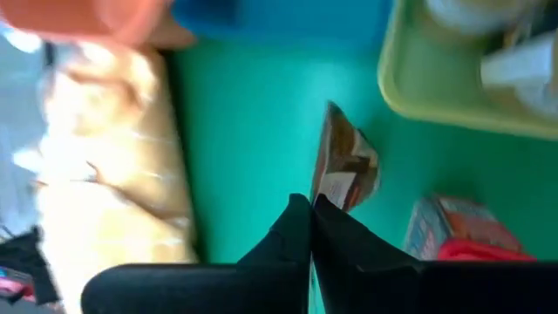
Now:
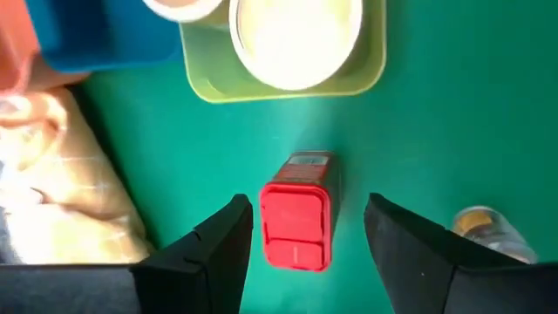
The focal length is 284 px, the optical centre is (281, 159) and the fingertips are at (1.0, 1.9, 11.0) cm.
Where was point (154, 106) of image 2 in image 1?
[265, 97]
